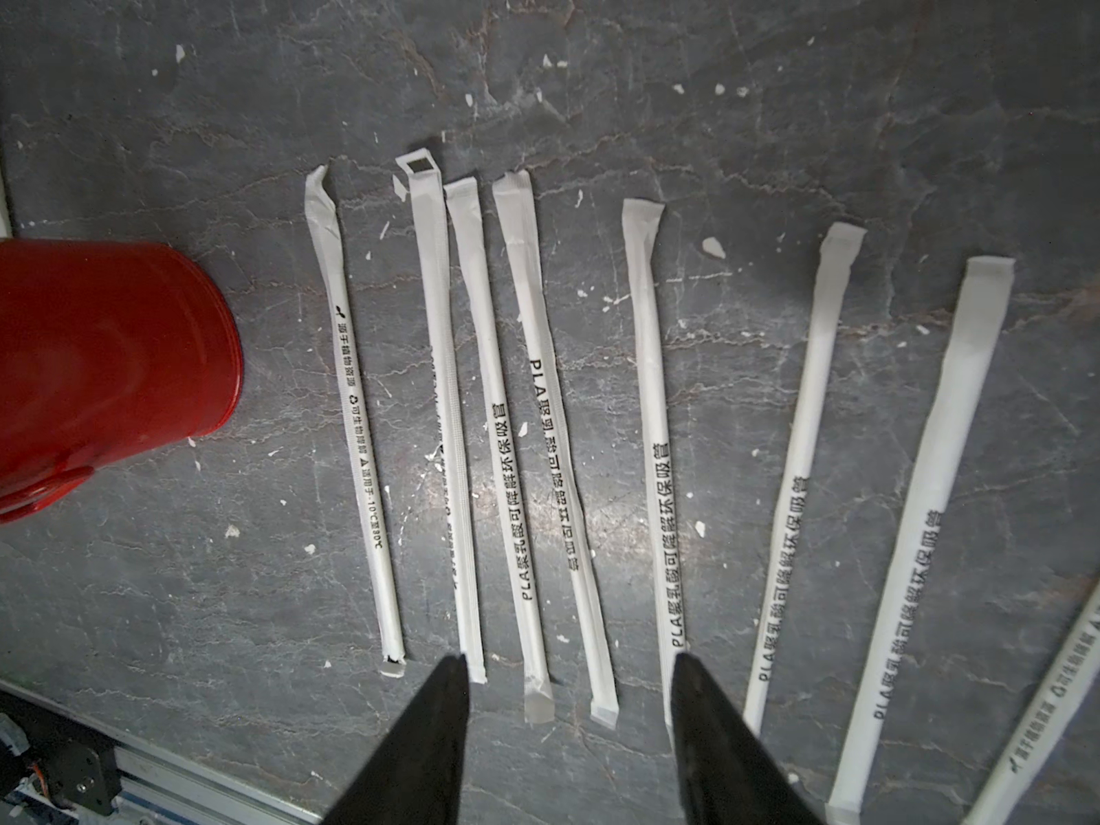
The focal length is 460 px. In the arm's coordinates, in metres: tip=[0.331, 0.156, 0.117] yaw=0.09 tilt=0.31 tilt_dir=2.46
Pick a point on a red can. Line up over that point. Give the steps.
Red can: at (88, 336)
Going straight down, the gripper lands at: (636, 476)
Offset right in the picture ≈ -0.198 m
Offset up in the picture ≈ 0.056 m
Picture right, in the arm's axes = (cos(yaw), sin(yaw)) = (cos(0.09), sin(0.09)) = (0.996, 0.090)
Picture up, in the arm's axes = (-sin(yaw), cos(yaw)) = (-0.090, 0.996)
Move = offset right * picture right + offset up * picture up = -0.198 * (0.996, 0.090) + 0.056 * (-0.090, 0.996) = (-0.202, 0.038) m
New position = tip + move = (0.331, 0.156) + (-0.202, 0.038) = (0.129, 0.194) m
Length of the move = sqrt((-0.202)^2 + 0.038^2) = 0.206 m
Already lined up (within 0.02 m)? 0.206 >= 0.02, so no
